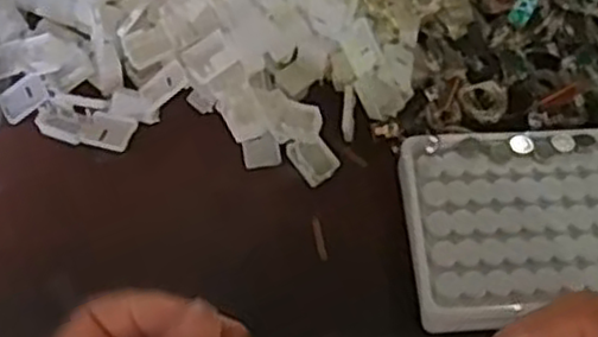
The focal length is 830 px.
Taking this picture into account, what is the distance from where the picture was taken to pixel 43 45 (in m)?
0.437

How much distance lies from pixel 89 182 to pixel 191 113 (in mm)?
67

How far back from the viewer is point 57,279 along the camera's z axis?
16.55 inches

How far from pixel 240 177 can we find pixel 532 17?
6.98 inches

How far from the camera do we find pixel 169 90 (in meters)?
0.436

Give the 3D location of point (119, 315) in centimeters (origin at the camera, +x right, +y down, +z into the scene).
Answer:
(-6.9, 5.6, 31.6)

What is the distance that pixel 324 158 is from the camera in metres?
0.440

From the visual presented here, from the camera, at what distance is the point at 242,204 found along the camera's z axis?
436 millimetres

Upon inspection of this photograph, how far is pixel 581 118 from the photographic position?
0.443 meters

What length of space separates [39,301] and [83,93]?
120 mm

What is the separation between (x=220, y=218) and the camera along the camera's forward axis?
43.1cm

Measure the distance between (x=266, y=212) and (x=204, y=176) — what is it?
38 millimetres

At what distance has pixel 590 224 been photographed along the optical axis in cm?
41.1

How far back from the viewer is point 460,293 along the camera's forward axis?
0.392 metres

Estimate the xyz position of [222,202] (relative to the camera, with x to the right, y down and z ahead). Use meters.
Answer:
(-0.040, 0.018, 0.435)

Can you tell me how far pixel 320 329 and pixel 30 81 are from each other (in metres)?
0.208

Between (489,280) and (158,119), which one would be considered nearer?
(489,280)

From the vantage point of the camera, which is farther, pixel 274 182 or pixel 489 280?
pixel 274 182

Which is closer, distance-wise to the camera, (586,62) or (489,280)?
(489,280)

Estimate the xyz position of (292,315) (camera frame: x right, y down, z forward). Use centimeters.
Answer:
(-0.3, 7.3, 41.5)

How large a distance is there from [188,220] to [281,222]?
0.160 feet
